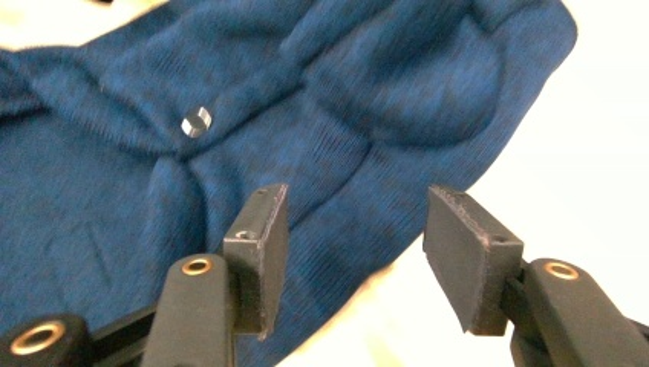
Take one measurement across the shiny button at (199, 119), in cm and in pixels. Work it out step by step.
True size ≈ 1.3 cm
Opposite edges: (186, 133), (207, 111)
Size in the image = √((207 - 186)² + (133 - 111)²) = 30 px
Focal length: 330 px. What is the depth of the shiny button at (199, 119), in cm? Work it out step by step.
Distance from the camera = focal length · true size / size in the image = 330 · 1.3 / 30 = 14.3 cm
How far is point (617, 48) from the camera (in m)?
0.172
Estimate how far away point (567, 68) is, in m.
0.168
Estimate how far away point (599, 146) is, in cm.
15.0
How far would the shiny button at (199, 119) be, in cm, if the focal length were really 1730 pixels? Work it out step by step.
Distance from the camera = focal length · true size / size in the image = 1730 · 1.3 / 30 = 75.0 cm
